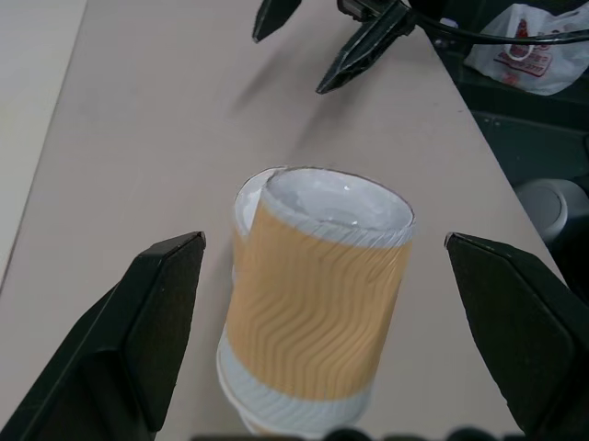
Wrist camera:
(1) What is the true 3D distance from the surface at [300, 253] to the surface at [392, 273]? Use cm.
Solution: 3.1
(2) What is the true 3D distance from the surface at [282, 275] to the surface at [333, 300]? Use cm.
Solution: 1.8
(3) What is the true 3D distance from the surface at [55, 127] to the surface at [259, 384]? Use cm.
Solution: 30.1
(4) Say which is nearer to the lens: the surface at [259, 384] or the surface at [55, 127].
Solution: surface at [259, 384]
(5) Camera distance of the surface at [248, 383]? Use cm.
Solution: 13.6
